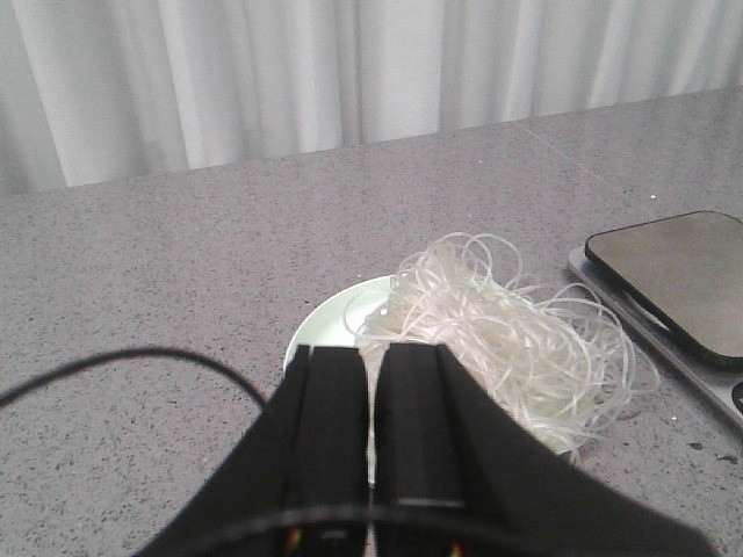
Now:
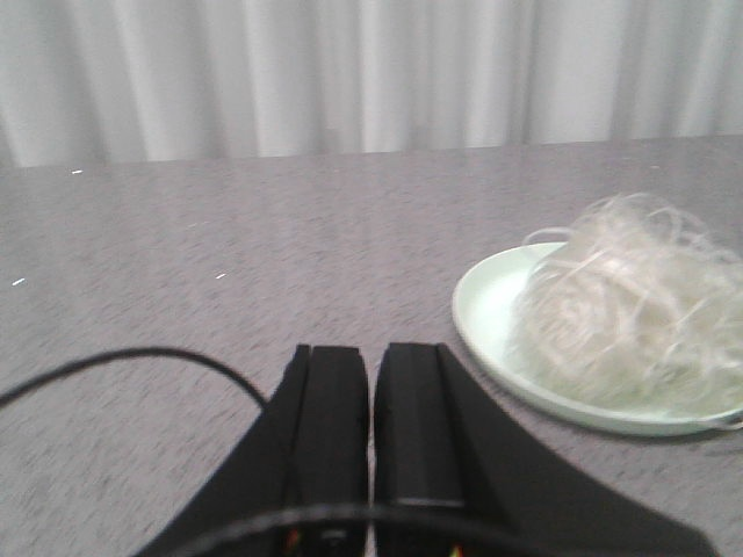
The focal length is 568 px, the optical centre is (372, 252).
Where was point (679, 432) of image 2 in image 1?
hidden
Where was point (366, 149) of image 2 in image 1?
[191, 161]
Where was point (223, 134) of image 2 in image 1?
[17, 159]
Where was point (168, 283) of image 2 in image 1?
out of view
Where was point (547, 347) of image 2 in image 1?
hidden
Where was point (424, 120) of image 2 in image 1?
[253, 123]
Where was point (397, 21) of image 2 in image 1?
[204, 23]
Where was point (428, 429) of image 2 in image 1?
on the gripper
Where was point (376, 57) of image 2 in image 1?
[186, 64]
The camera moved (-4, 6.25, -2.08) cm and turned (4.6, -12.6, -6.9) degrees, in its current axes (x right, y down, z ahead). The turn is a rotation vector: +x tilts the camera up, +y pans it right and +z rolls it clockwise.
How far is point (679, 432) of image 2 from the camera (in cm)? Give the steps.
In image 1: hidden, so can't triangulate
Depth ≈ 28.3 cm
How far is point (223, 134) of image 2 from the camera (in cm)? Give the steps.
In image 1: (17, 159)
Lens distortion: small
With the camera's turn undone = (17, 159) rotated by (-4.6, 12.6, 6.9) degrees = (184, 182)
Disparity in y = 182 - 134 = 48 px
Pixels from centre = 182 - 252 = -70 px
Depth = (focal length · move down - pixels from centre · move ahead) / disparity = (568 · 6.25 - (-70) · (-2.08)) / 48 = (3550 - 145.6) / 48 = 3404.4 / 48 = 70.9 cm
